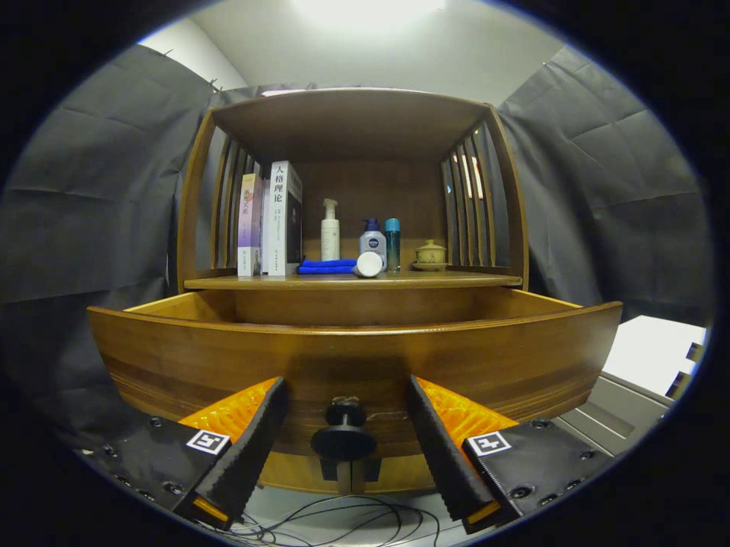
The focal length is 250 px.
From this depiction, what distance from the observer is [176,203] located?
74.2 centimetres

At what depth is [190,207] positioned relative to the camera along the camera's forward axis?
320 mm

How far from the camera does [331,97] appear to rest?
346mm

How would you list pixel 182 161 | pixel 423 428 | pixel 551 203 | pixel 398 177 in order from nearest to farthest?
1. pixel 423 428
2. pixel 398 177
3. pixel 182 161
4. pixel 551 203

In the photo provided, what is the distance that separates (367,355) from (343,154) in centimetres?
65.2

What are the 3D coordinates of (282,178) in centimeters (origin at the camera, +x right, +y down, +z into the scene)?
(-16.4, -22.3, 44.9)

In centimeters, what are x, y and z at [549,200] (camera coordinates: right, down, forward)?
(91.0, -42.0, 92.6)

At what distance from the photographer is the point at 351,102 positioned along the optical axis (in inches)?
14.48

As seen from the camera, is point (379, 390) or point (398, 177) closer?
point (379, 390)

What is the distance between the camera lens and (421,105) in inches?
14.68

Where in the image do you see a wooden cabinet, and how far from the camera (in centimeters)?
(349, 152), 60.6 centimeters

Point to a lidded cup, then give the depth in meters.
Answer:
(430,254), 0.581 meters

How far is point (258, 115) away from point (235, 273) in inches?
15.41

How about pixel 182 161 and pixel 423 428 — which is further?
pixel 182 161

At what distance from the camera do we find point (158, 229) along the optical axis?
679 mm

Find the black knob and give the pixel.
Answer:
(344, 433)

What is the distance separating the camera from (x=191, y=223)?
1.073 feet

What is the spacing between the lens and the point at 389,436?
0.146 meters

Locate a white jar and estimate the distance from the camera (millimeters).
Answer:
[369, 264], 361 millimeters

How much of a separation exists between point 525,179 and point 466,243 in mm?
960

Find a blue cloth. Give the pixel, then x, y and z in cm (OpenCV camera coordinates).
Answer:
(325, 264), at (-8.3, -2.1, 51.3)

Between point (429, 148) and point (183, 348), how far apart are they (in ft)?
2.273

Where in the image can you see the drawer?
(357,357)
